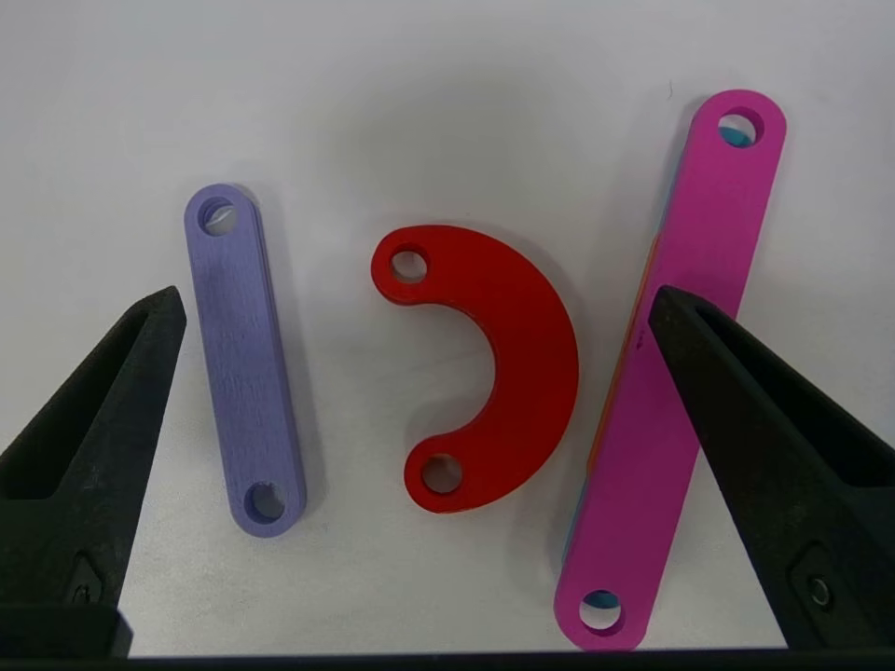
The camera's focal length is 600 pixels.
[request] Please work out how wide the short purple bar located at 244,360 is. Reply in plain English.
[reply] roughly 2.0 cm
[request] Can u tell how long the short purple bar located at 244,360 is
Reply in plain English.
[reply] About 8.9 cm.
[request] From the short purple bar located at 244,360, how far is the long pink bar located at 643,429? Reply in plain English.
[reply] Estimated: 9.5 cm.
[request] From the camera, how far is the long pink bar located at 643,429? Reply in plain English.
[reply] I'd say 13.6 cm.
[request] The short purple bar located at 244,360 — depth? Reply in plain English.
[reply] 14.9 cm or so.
